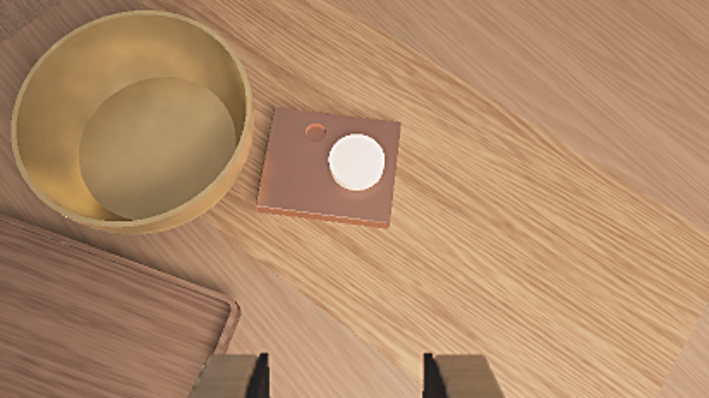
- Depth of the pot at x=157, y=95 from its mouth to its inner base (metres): 0.067
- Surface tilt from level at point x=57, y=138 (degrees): 66
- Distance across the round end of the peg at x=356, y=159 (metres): 0.047
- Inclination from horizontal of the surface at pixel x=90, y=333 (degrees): 0
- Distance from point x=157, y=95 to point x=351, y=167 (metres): 0.194
